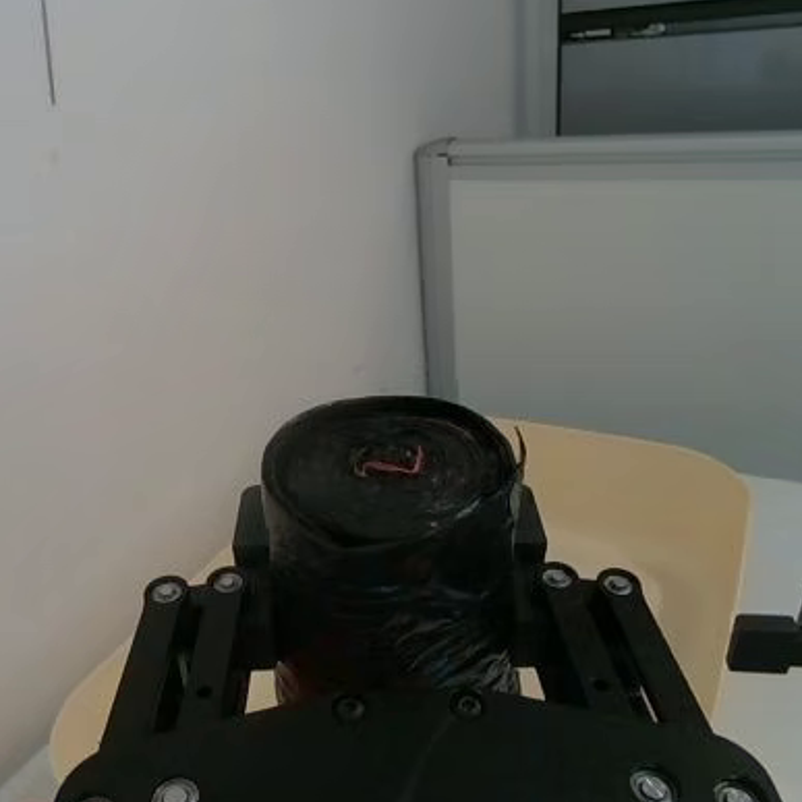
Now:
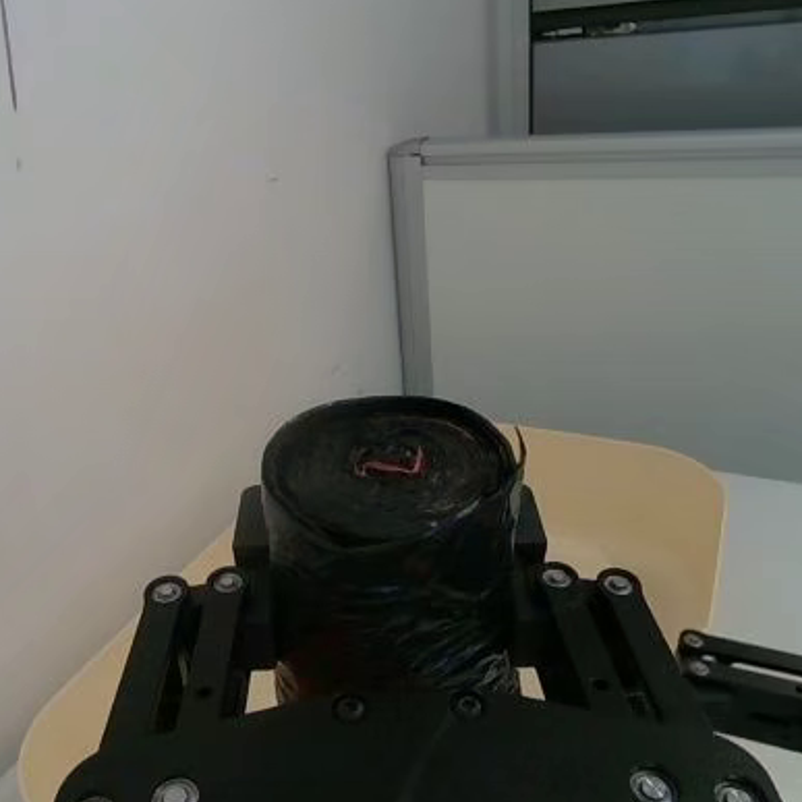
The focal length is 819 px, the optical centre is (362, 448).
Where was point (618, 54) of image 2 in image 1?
[646, 56]
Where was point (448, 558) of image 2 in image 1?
moved
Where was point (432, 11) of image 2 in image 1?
[459, 13]
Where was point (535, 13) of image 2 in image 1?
[564, 15]
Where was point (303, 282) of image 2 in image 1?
[329, 280]
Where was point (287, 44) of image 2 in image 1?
[315, 44]
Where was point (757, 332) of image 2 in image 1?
[783, 334]
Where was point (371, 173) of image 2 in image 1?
[398, 172]
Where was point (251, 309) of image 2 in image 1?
[277, 306]
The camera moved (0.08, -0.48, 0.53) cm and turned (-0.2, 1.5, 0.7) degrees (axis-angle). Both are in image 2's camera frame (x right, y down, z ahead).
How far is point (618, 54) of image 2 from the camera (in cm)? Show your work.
Same point in image 1: (646, 56)
Lens distortion: small
Without the rotation = (646, 56) rotated by (0.2, -1.5, -0.7) degrees = (618, 53)
Disparity in y = 53 − 54 = -1 px, too small to triangulate
Depth ≈ 101.5 cm
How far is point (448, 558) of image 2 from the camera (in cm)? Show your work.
Same point in image 1: it moved, so can't triangulate
Depth ≈ 14.2 cm
